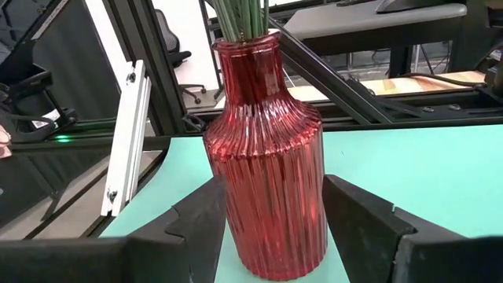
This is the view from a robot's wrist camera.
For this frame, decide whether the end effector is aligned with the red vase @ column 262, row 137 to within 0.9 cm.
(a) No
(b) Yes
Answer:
(a) No
